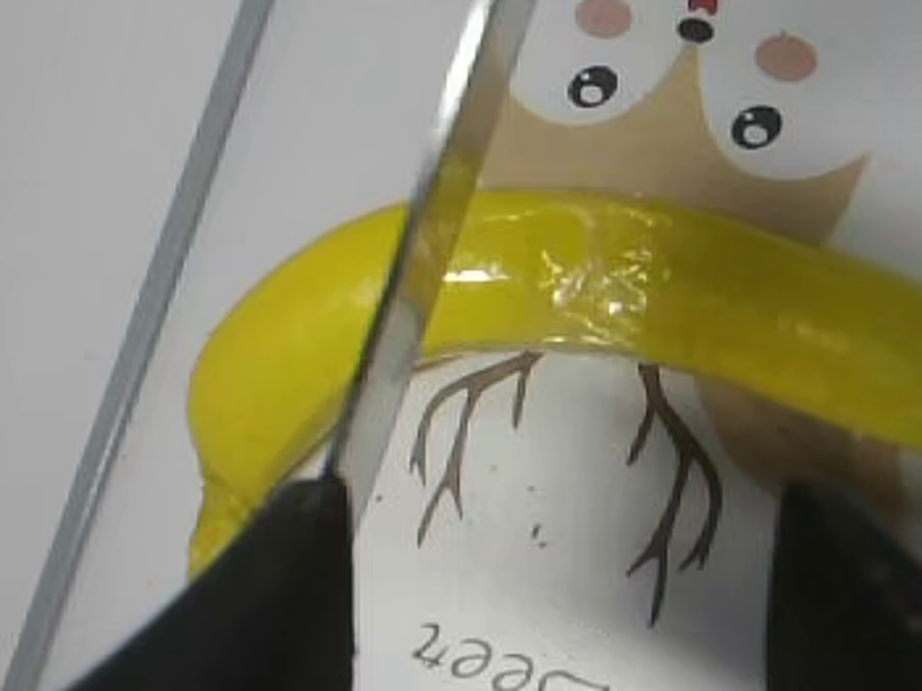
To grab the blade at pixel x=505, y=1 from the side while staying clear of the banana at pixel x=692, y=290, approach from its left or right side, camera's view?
Left

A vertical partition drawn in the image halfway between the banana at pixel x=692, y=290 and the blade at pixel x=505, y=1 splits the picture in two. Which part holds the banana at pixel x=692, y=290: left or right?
Right

